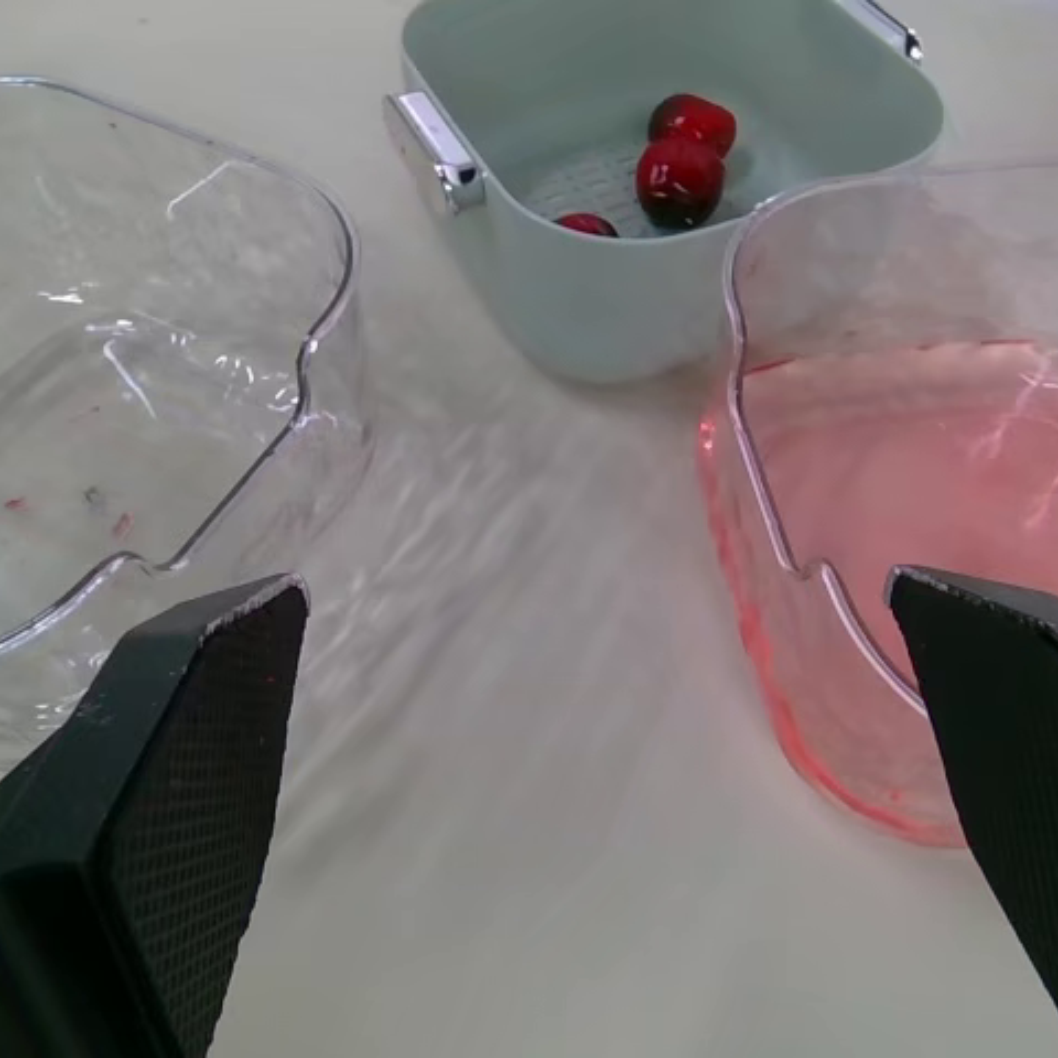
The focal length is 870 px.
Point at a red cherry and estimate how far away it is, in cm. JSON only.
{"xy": [682, 170], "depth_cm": 30.0}
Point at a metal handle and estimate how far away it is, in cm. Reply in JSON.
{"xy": [430, 148], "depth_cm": 24.4}
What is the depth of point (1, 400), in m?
0.27
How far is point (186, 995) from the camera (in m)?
0.07
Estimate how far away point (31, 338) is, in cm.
28.0
